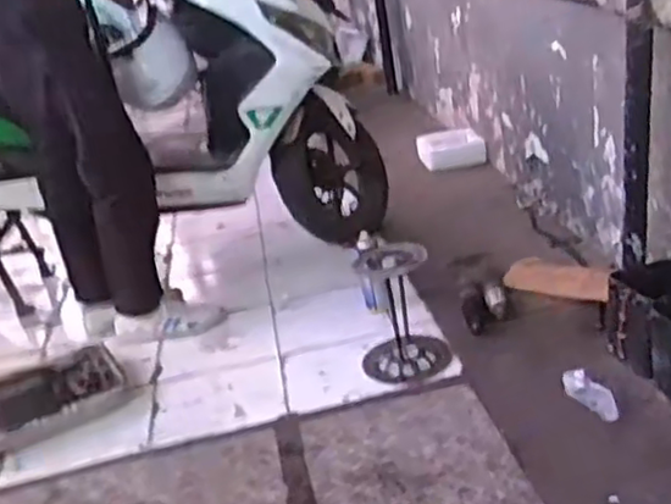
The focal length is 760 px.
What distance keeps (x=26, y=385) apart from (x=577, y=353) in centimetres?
124.5

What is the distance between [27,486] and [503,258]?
137.0 cm

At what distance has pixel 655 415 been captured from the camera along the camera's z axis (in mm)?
1412

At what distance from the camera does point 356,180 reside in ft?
7.937

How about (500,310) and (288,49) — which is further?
(288,49)

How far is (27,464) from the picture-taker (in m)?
1.682

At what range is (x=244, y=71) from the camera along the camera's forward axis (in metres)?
2.125

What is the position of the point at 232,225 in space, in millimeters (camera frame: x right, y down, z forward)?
(-333, -86, 2730)

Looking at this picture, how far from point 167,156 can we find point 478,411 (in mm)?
1219

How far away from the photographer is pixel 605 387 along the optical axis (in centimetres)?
151.7

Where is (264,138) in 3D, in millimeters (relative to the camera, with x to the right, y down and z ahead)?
(-180, -310, 2198)

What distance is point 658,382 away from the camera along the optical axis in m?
1.466

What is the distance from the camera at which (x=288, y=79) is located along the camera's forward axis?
2.129 meters

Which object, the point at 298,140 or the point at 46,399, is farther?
the point at 298,140

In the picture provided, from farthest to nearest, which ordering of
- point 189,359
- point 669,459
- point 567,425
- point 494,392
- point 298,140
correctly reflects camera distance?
point 298,140 → point 189,359 → point 494,392 → point 567,425 → point 669,459

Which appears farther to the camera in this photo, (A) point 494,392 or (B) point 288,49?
(B) point 288,49

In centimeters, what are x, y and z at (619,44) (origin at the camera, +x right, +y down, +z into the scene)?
(68.2, -49.7, 176.1)

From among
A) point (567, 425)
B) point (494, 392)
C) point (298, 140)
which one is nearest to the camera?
point (567, 425)

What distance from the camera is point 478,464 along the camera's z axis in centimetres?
141.7

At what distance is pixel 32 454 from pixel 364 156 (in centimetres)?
126.5

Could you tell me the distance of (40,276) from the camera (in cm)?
256.1

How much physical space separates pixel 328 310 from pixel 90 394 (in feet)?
2.008

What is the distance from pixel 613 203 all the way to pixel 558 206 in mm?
357
